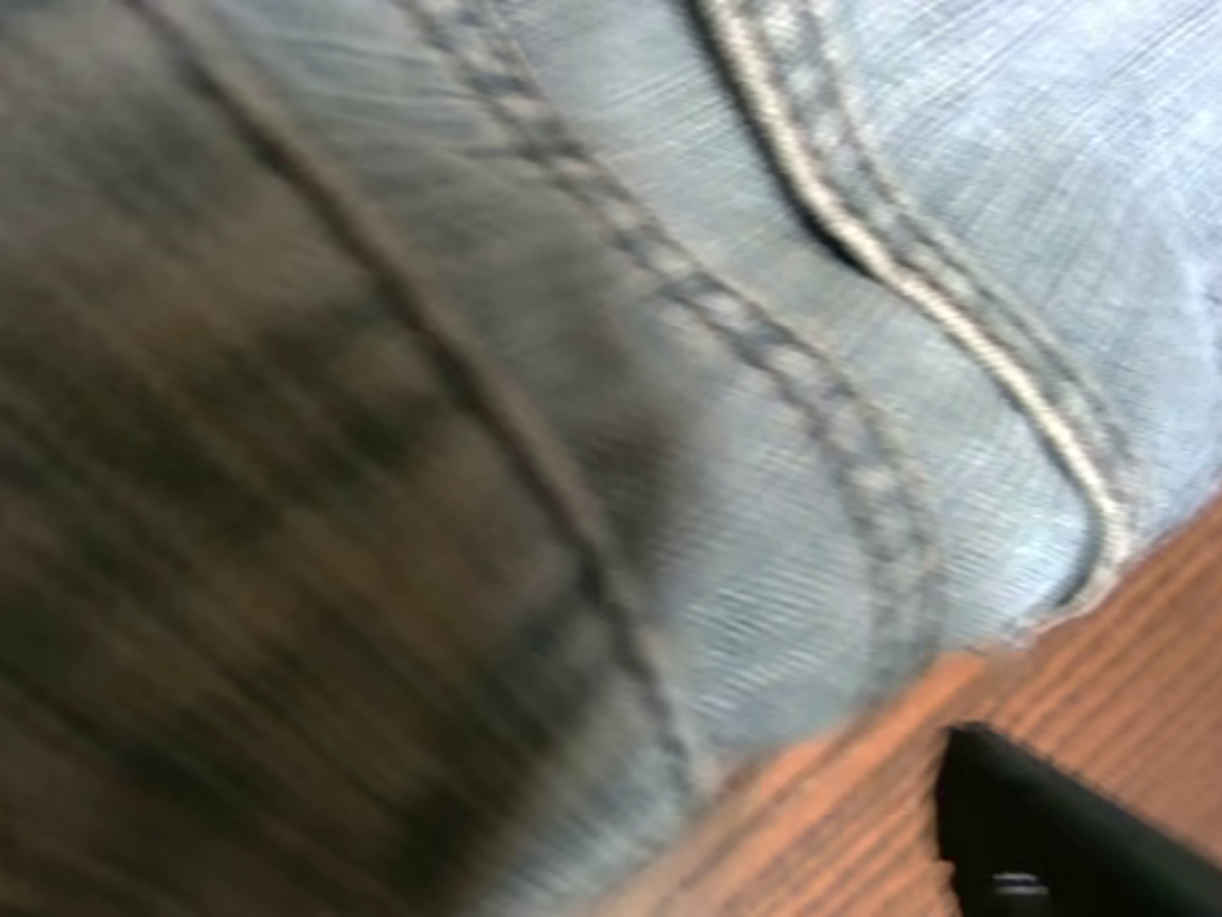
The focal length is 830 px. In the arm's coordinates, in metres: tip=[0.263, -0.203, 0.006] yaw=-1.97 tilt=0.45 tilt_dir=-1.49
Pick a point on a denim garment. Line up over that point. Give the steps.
Denim garment: at (464, 383)
Where the gripper would land: (549, 691)
Gap right in the picture ~ -0.010 m
Gap up in the picture ~ 0.041 m
Picture right, in the arm's axes = (cos(yaw), sin(yaw)) = (cos(-1.97), sin(-1.97)) = (-0.389, -0.921)
Picture up, in the arm's axes = (-sin(yaw), cos(yaw)) = (0.921, -0.389)
Move = gap right * picture right + gap up * picture up = -0.010 * (-0.389, -0.921) + 0.041 * (0.921, -0.389) = (0.042, -0.007) m
New position = tip + move = (0.263, -0.203) + (0.042, -0.007) = (0.305, -0.210) m
Distance to move = sqrt(0.042**2 + (-0.007)**2) = 0.043 m
Lined up before moving (within 0.02 m)? 0.043 >= 0.02, so no
